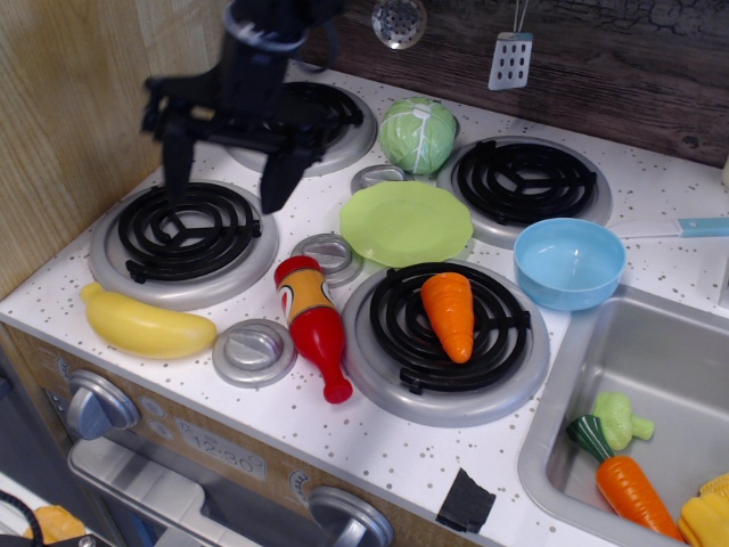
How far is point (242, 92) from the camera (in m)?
0.348
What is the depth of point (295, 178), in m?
0.394
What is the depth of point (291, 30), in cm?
32.9
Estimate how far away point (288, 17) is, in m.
0.320
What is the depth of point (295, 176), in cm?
39.2
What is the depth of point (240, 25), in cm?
32.6
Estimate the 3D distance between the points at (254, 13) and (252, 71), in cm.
2.9
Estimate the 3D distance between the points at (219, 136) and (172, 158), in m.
0.028
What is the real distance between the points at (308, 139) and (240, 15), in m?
0.079
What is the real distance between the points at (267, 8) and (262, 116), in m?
0.060
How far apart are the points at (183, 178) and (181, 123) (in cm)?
3.4
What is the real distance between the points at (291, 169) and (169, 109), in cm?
7.2
